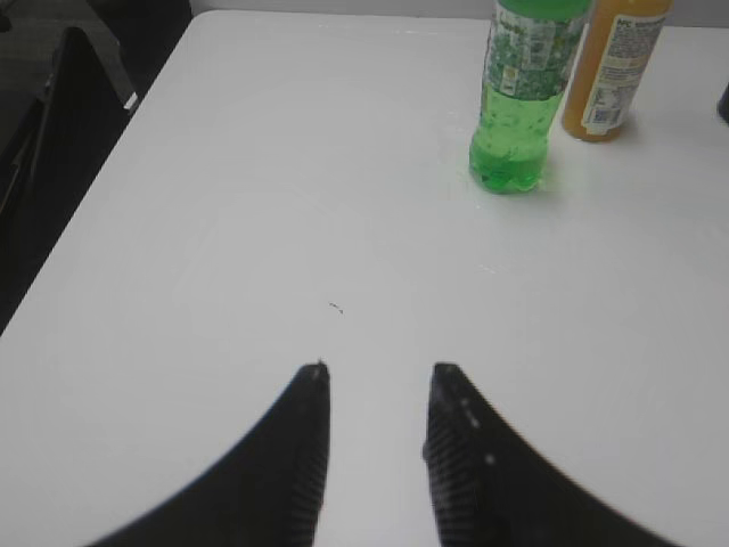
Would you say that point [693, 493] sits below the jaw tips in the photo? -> yes
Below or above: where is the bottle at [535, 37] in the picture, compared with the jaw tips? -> above
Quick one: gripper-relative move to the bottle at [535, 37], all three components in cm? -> 10.1 to the right, then 7.8 up, then 27.8 forward
